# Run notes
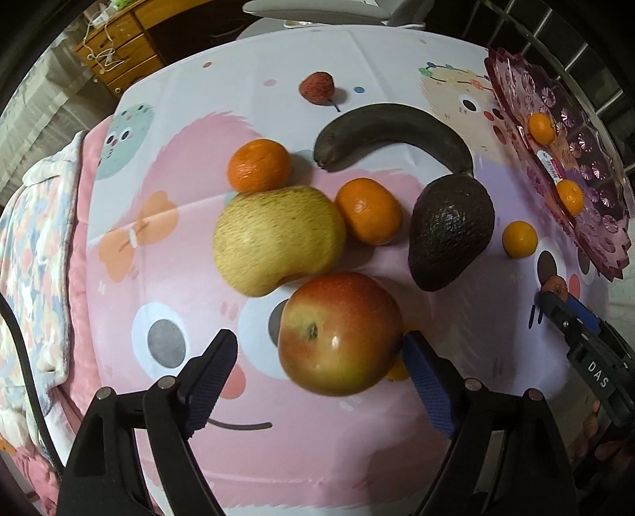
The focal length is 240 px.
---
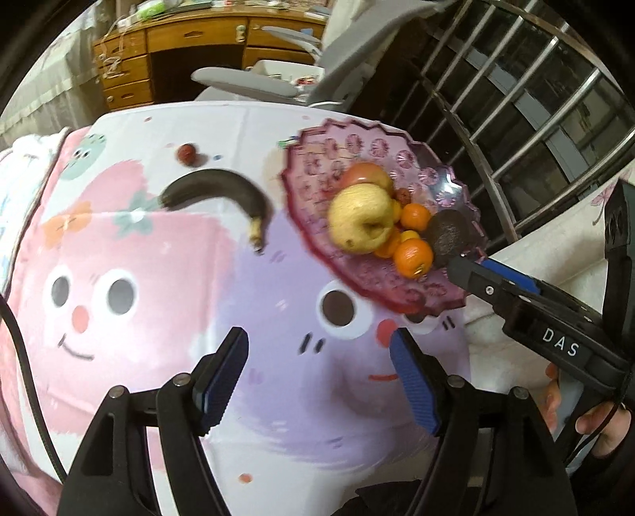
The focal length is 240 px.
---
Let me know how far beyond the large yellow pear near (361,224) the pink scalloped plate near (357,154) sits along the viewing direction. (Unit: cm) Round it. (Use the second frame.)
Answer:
9 cm
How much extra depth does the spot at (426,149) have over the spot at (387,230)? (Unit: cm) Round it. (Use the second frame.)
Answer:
8 cm
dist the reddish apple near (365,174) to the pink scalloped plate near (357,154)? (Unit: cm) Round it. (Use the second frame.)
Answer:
8 cm
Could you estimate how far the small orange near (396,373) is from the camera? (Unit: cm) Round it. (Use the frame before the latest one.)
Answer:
13 cm
